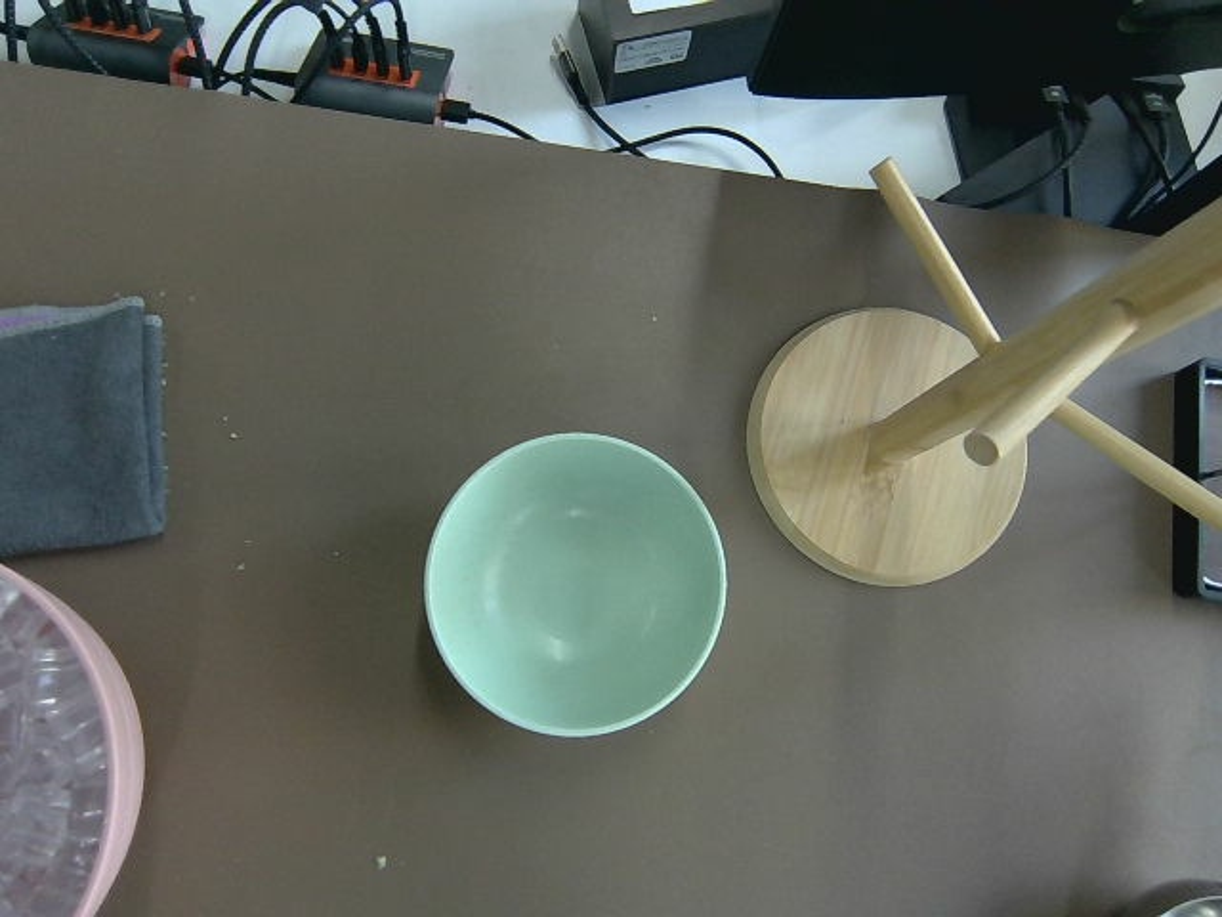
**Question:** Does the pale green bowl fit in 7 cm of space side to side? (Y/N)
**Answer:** N

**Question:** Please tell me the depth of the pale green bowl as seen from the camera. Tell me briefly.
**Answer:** Looking through the camera, the pale green bowl is about 43.8 cm away.

